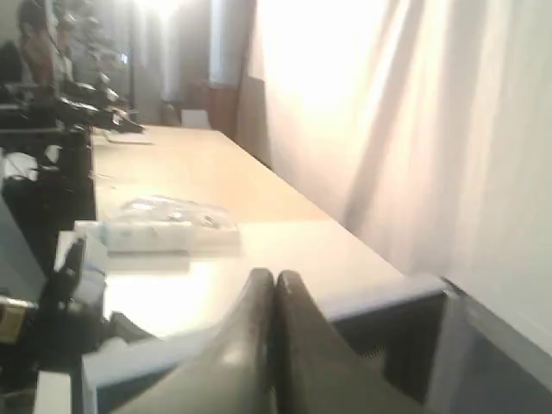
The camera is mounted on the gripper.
Seen from the camera, the spot at column 256, row 322 lies at a depth of 3.4 inches.
Taking depth into account, the spot at column 285, row 328 and the spot at column 312, row 359 are 0.6 inches apart.
Of the spot at column 312, row 359 and the spot at column 266, row 304, the camera is farther from the spot at column 266, row 304.
The spot at column 163, row 389 lies at roughly 2.5 inches from the camera.
The spot at column 285, row 328 is more remote from the camera than the spot at column 166, row 399 by 1.1 inches.
